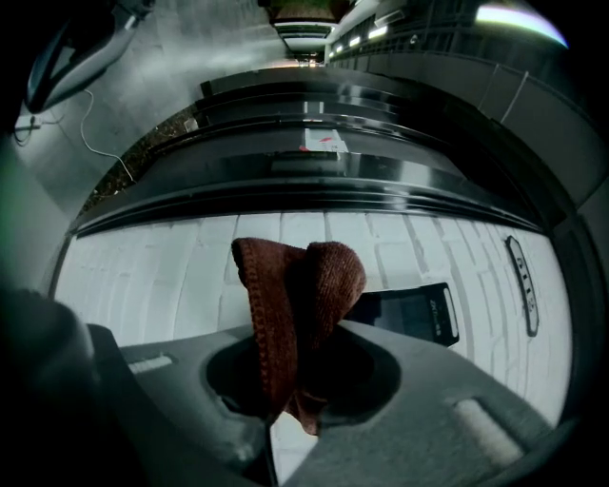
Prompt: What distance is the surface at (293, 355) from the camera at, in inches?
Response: 2.5 inches

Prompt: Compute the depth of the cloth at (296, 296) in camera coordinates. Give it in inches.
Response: 3.3 inches

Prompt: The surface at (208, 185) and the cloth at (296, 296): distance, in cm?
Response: 20.0 centimeters

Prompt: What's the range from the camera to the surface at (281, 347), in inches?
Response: 2.4 inches

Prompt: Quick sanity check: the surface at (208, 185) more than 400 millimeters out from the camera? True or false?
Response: false

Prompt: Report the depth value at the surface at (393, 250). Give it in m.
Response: 0.173 meters

